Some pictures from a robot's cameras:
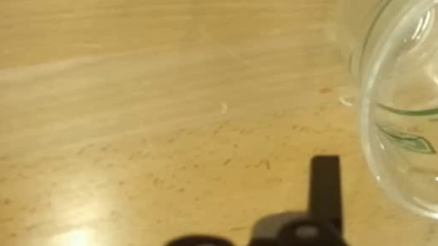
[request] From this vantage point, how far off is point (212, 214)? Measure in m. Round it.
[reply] approx. 0.33 m
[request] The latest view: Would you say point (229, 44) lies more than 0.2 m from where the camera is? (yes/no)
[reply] yes
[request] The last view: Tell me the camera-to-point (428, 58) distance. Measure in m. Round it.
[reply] approx. 0.31 m
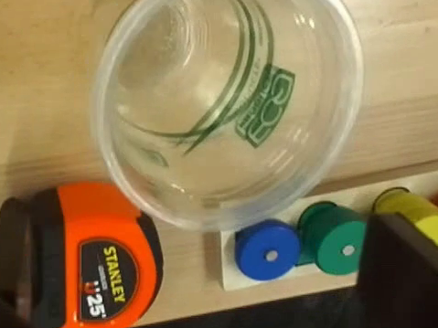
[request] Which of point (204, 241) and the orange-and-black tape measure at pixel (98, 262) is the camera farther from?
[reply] point (204, 241)
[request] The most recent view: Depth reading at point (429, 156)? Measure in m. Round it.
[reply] approx. 0.44 m
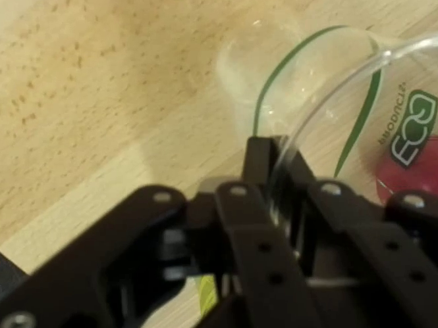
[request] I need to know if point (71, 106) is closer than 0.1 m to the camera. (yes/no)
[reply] no
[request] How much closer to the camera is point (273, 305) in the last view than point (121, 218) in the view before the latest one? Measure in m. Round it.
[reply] 0.24 m
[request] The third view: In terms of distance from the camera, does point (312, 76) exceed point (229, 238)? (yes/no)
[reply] yes
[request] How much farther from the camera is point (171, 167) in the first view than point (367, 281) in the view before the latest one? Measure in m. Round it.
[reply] 0.14 m
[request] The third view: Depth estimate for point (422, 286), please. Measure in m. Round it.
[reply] approx. 0.09 m
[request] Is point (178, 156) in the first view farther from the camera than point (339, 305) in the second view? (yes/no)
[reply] no
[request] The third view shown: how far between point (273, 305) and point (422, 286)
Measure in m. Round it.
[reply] approx. 0.03 m
